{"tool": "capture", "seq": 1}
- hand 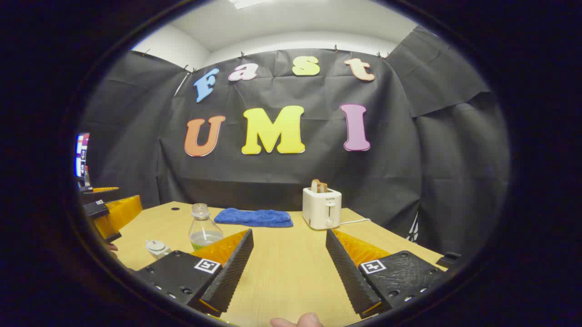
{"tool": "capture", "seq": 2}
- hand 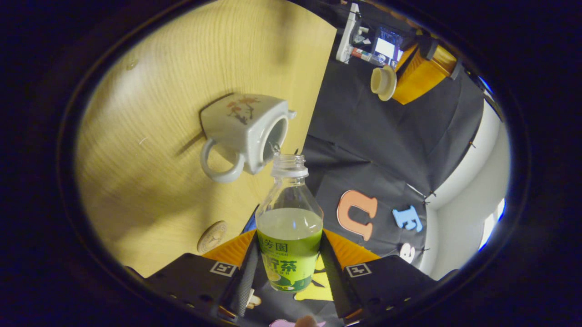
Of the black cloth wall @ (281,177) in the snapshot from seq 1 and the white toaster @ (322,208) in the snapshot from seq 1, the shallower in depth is the white toaster.
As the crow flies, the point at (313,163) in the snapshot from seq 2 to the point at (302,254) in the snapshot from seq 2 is 78.9 cm.
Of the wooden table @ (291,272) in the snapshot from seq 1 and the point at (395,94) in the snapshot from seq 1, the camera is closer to the wooden table @ (291,272) in the snapshot from seq 1.
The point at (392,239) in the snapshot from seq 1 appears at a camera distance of 39.3 cm.
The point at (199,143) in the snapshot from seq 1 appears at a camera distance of 80.3 cm.
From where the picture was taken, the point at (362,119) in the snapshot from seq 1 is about 73.9 cm away.
